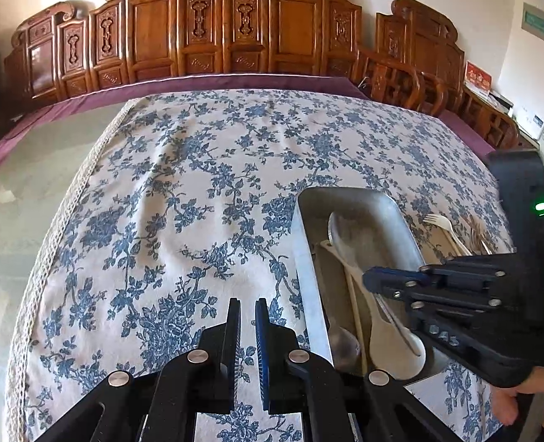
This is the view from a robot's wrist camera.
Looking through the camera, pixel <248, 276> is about 10 inches away.
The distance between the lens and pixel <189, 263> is 10 inches.
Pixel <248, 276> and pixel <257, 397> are 5 inches apart.
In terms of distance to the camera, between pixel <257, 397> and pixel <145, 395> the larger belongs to pixel <257, 397>.
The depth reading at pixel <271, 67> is 44 inches.
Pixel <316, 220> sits 12 inches from the camera.
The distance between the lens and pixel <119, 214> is 12 inches.
